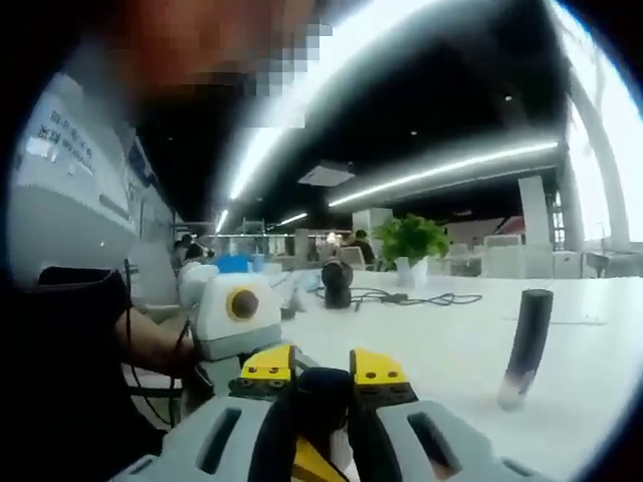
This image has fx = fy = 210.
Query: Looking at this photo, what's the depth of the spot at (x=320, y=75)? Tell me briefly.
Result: 1.68 m, roughly.
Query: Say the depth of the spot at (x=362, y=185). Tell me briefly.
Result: It's roughly 4.51 m from the lens.
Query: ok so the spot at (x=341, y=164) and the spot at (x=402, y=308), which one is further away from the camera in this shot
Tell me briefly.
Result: the spot at (x=341, y=164)
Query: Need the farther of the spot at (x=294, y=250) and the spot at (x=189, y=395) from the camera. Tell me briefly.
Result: It's the spot at (x=294, y=250).
